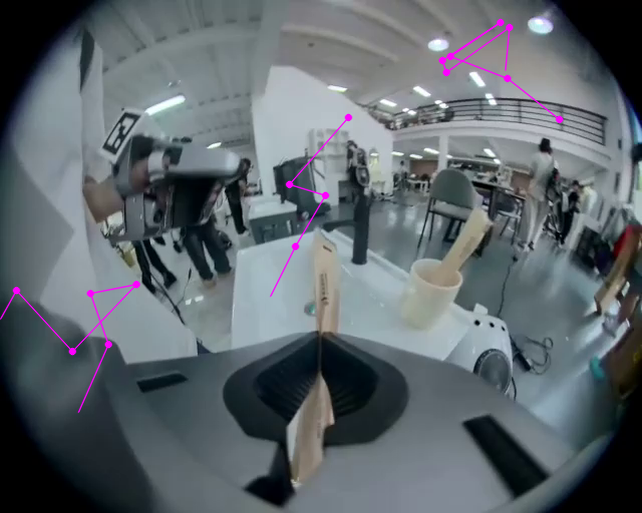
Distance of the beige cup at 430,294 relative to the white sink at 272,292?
0.328 m
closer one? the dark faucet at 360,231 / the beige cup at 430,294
the beige cup
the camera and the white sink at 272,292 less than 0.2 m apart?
no
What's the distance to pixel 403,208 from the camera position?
3.125 m
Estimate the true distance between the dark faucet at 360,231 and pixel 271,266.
0.285 m
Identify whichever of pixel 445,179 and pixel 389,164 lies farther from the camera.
pixel 389,164
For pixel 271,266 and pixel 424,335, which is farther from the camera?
pixel 271,266
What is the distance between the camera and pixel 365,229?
0.367 m
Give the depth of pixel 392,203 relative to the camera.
3.627 m
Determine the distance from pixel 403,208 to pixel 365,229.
3.419 m
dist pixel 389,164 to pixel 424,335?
5.521 m
